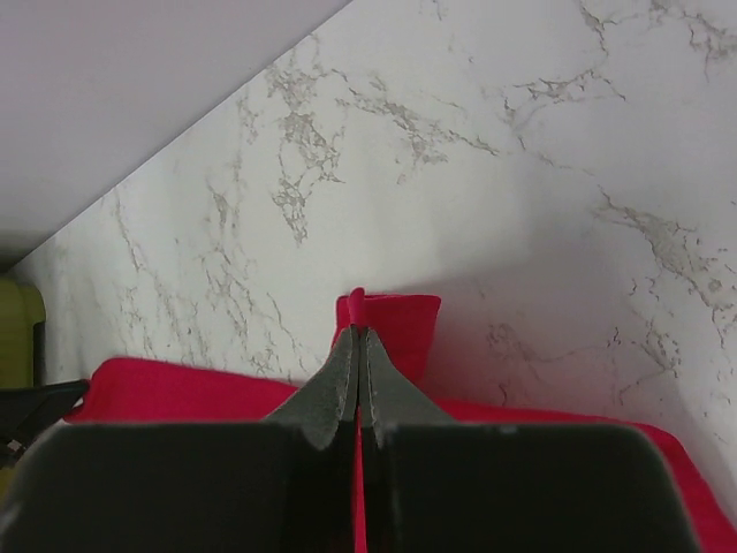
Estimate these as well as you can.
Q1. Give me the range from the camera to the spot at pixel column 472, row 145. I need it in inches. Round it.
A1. Depth: 9 inches.

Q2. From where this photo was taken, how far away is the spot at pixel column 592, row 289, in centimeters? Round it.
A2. Roughly 20 centimeters.

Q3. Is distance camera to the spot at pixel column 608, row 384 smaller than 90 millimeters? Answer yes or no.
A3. no

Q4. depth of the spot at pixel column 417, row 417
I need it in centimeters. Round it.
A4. It's roughly 8 centimeters from the lens.

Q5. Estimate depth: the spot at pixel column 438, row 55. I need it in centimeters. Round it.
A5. The camera is 25 centimeters from the spot at pixel column 438, row 55.

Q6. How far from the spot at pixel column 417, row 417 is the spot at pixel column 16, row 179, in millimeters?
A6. Estimated: 505 millimeters.

